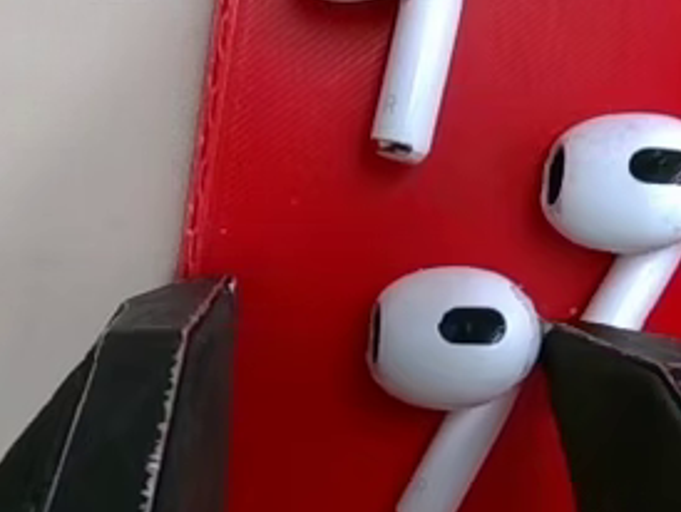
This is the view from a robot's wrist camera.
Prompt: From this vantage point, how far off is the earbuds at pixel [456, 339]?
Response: About 3.8 in from the camera.

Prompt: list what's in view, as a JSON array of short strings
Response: ["white earbuds", "red textured surface with a stitched edge", "black gripper fingers", "pale surface"]

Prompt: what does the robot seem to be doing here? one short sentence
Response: It seems to be moving in to pick up a white earbud from a red surface.

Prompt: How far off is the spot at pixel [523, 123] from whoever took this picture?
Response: The spot at pixel [523, 123] sits about 4.2 in away.

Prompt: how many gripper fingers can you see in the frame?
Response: Two

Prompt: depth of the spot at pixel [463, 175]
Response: Around 4.2 in.

